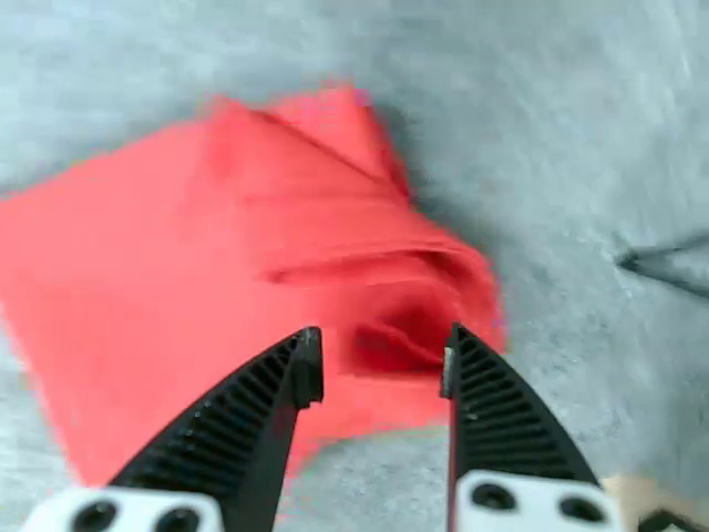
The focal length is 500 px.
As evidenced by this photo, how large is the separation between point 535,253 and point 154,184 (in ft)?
0.530

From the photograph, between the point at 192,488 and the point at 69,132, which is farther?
the point at 69,132

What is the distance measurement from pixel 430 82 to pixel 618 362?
0.147 metres

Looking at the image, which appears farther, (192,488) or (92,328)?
(92,328)

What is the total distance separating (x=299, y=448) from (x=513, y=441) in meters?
0.162

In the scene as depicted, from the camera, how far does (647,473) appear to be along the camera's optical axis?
0.235 meters

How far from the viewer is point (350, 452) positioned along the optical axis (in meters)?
0.233

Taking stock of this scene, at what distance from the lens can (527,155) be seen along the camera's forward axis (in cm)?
20.8

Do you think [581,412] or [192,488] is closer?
[192,488]

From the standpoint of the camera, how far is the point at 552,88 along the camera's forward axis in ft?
0.664

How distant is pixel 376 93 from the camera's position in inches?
7.98

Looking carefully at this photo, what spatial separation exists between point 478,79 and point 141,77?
0.133 m

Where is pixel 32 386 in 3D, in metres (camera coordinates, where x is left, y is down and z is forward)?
(0.138, 0.055, 0.226)

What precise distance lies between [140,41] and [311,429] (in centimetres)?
17.7

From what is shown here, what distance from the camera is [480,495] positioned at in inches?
2.96

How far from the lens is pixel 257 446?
92 mm

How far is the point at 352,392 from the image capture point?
0.223 meters

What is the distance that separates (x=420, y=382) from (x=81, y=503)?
164 mm

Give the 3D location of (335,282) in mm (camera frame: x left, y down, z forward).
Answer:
(3, 8, 210)

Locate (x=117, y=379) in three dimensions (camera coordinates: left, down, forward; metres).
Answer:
(0.100, 0.052, 0.225)

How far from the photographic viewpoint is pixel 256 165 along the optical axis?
0.666 ft
